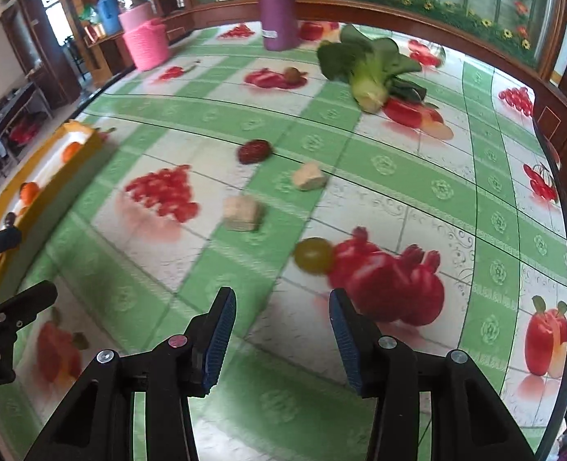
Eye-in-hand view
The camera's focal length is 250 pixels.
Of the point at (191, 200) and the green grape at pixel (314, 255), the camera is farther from the point at (191, 200).
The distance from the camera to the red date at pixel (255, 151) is 19.9 cm.
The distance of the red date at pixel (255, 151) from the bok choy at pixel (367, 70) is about 15.7 cm.
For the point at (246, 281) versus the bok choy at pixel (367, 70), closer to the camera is the point at (246, 281).
